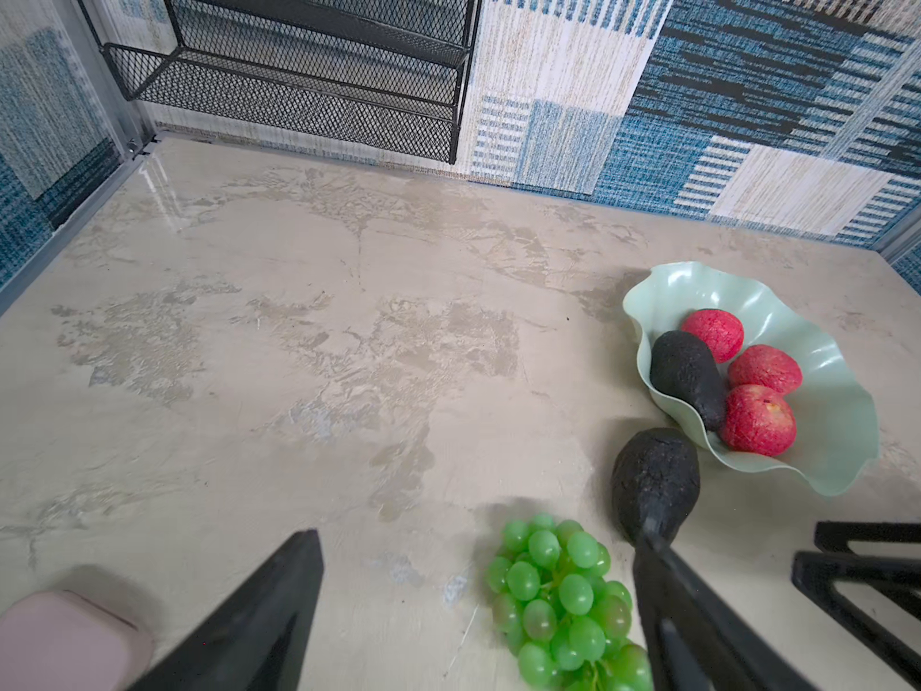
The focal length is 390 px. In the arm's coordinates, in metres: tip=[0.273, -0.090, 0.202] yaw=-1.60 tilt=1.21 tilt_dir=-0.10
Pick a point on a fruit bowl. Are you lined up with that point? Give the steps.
Fruit bowl: pixel (835, 447)
Going straight down, the gripper lands at: (408, 649)
Offset right in the picture ~ 0.344 m
Offset up in the picture ~ 0.126 m
Picture right, in the arm's axes = (cos(yaw), sin(yaw)) = (cos(-1.60), sin(-1.60)) = (-0.029, -1.000)
Picture up, in the arm's axes = (-sin(yaw), cos(yaw)) = (1.000, -0.029)
Move = offset right * picture right + offset up * picture up = 0.344 * (-0.029, -1.000) + 0.126 * (1.000, -0.029) = (0.116, -0.348) m
Goal = tip + move = (0.273, -0.090) + (0.116, -0.348) = (0.389, -0.438) m
Length of the move = sqrt(0.116**2 + (-0.348)**2) = 0.367 m
Lined up (within 0.02 m)? 0.367 >= 0.02, so no
